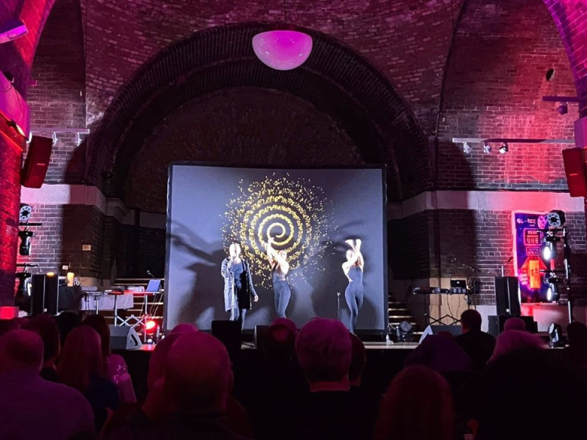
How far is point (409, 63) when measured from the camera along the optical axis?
1418cm

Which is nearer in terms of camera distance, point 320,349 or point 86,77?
point 320,349

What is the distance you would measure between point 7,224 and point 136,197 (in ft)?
29.5

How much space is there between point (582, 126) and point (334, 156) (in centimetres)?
912

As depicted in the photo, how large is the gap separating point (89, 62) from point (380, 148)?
24.4 feet

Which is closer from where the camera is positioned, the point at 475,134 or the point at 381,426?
the point at 381,426

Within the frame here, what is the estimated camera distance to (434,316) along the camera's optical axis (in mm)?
14099

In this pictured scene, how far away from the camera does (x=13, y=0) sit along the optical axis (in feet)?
25.7

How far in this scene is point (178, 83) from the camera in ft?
51.5

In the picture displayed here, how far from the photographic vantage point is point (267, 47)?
30.2 feet

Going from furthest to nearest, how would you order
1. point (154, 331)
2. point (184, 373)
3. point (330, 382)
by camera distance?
point (154, 331) > point (330, 382) > point (184, 373)

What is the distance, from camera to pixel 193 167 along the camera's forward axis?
13.6m

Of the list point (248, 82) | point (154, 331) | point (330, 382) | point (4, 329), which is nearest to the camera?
point (330, 382)

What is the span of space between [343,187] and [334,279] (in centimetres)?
214

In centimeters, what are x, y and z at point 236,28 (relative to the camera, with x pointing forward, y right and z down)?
(1434, -133, -450)

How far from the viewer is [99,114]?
45.8ft

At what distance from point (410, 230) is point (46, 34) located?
370 inches

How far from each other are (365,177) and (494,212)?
3218 mm

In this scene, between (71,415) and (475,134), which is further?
(475,134)

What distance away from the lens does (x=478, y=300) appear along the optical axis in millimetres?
13813

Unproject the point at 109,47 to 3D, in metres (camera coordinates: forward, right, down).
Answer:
(13.48, -4.05, -3.81)

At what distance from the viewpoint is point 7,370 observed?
251 cm

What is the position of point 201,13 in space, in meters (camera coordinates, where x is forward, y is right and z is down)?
(13.88, -2.09, -4.68)
